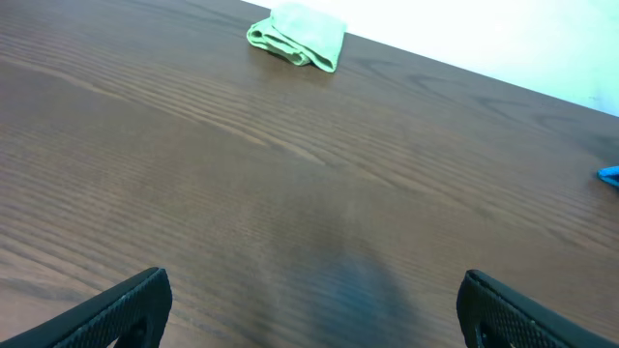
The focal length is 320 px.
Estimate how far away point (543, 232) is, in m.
0.32
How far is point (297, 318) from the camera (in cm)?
21.4
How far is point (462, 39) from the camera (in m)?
0.54
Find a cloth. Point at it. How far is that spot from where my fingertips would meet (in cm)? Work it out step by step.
Where the fingertips would meet: pixel (309, 286), depth ≈ 9.5 cm
Cloth: pixel (300, 33), depth ≈ 43.8 cm
Forward = object depth − fingertip depth = 43.8 − 9.5 = 34.3 cm
Right of the fingertips ≈ -1.6 cm
Down from the fingertips ≈ -23.2 cm
Distance = √(forward² + right² + down²) = √(34.3² + (-1.6)² + (-23.2)²) = 41.4 cm
